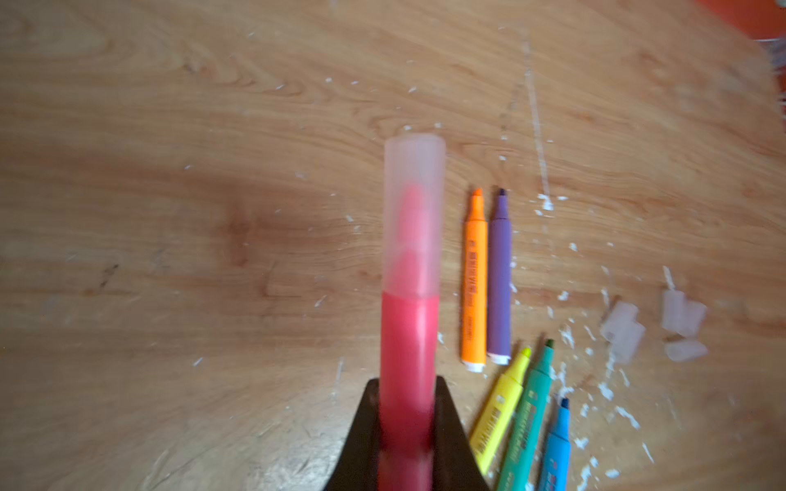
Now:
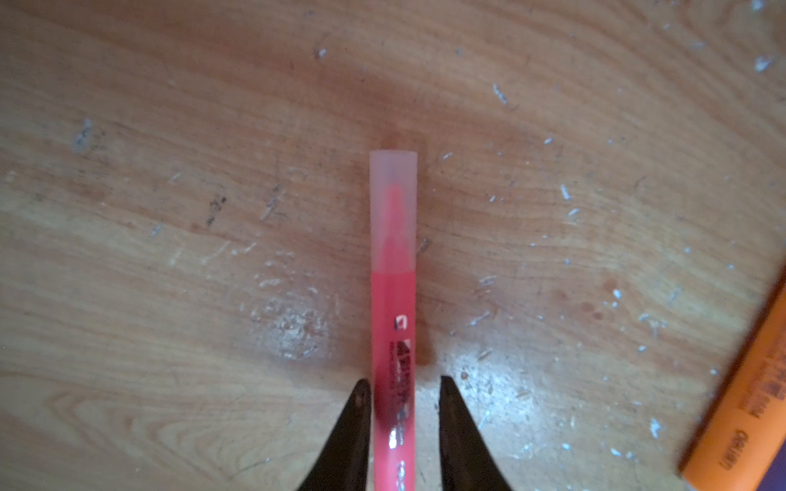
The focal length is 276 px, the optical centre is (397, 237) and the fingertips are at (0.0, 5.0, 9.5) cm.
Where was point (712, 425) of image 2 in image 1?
[464, 323]
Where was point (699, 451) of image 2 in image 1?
[463, 340]
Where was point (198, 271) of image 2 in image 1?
[92, 325]
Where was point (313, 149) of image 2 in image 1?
[187, 221]
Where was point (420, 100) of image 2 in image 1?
[255, 184]
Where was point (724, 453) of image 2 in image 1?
[468, 332]
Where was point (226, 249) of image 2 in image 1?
[119, 301]
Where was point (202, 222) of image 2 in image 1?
[95, 286]
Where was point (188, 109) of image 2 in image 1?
[83, 211]
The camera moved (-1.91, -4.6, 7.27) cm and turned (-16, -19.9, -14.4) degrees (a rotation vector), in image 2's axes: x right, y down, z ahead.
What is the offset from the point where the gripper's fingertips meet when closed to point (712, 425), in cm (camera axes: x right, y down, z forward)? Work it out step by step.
Match in image 1: (464, 323)
Lens distortion: small
Without the rotation = (464, 323) rotated by (16, 19.9, 14.4) degrees = (554, 277)
Parallax in x = 554 - 712 = -158 px
Pixels from centre = 554 - 397 = 157 px
Depth = (focal length * move right - pixels from centre * move ahead) / parallax = (276 * (-1.91) - 157 * 7.27) / (-158) = (-527.16 - 1141.39) / (-158) = -1668.55 / (-158) = 10.6 cm
Right of the camera ~ 12.1 cm
Down from the camera ~ 6.8 cm
Offset = (right, down, depth) - fingertips = (12.1, 6.8, 10.6) - (0.0, 5.0, 9.5) = (12.1, 1.8, 1.1) cm
Between the fingers? no
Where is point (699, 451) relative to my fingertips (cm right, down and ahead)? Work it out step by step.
Match in image 1: (463, 340)
Lens distortion: small
Without the rotation = (463, 340) rotated by (16, 19.9, 14.4) degrees = (546, 293)
Parallax in y = 293 - 451 = -158 px
Pixels from centre = 293 - 237 = 56 px
Depth = (focal length * move down - pixels from centre * move ahead) / parallax = (276 * (-4.6) - 56 * 7.27) / (-158) = (-1269.6 - 407.12) / (-158) = -1676.72 / (-158) = 10.6 cm
Right of the camera ~ 11.6 cm
Down from the camera ~ 7.7 cm
Offset = (right, down, depth) - fingertips = (11.6, 7.7, 10.6) - (0.0, 5.0, 9.5) = (11.6, 2.7, 1.1) cm
Between the fingers? no
